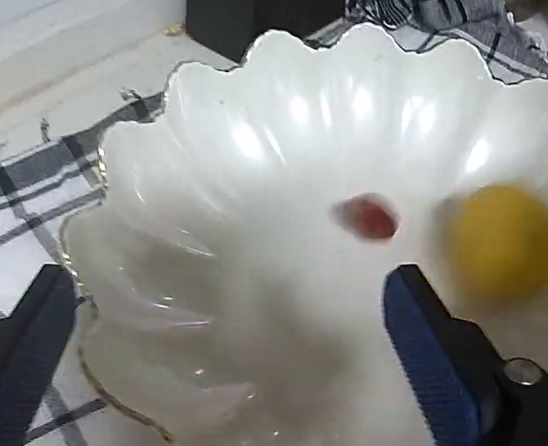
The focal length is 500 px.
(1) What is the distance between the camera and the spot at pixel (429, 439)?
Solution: About 8.2 in from the camera.
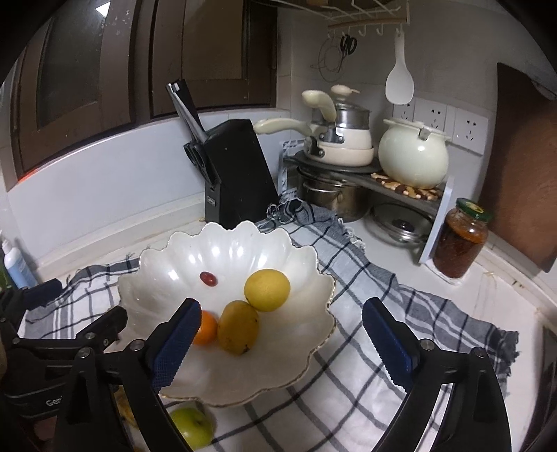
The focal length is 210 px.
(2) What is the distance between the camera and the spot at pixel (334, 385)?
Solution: About 7.9 in from the camera.
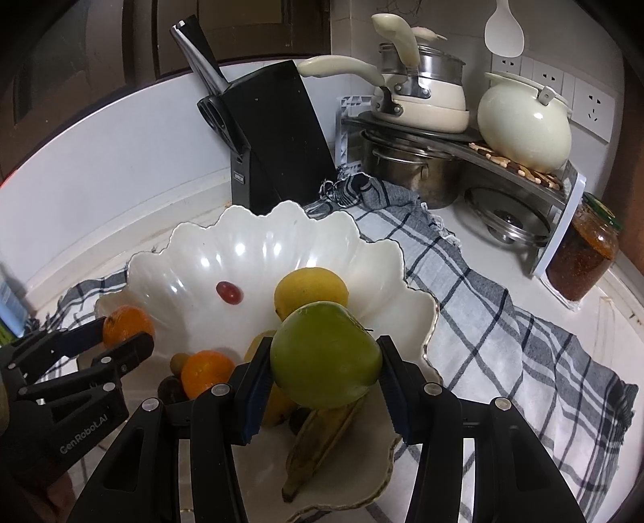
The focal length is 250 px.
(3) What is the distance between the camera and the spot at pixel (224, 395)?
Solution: About 2.8 in from the camera.
